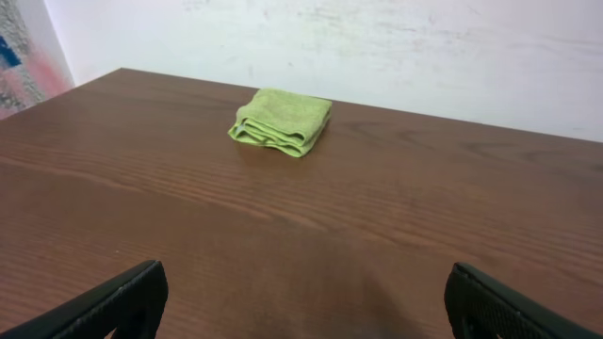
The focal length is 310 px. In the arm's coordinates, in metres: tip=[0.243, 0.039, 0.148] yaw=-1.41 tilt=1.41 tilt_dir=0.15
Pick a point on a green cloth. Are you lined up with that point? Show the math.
Green cloth: at (281, 121)
Where the gripper would land if lowered vertically: below the image
Error right in the image ≈ -0.027 m
Error up in the image ≈ 0.359 m
Image right, in the arm's axes = (cos(yaw), sin(yaw)) = (cos(-1.41), sin(-1.41)) = (0.160, -0.987)
Image up, in the arm's axes = (-sin(yaw), cos(yaw)) = (0.987, 0.160)
Move = error right × image right + error up × image up = -0.027 × (0.160, -0.987) + 0.359 × (0.987, 0.160) = (0.350, 0.084) m
New position = tip + move = (0.243, 0.039) + (0.350, 0.084) = (0.593, 0.123) m
Length of the move = √(0.350² + 0.084²) = 0.360 m
Lined up (within 0.02 m)? 0.360 ≥ 0.02, so no
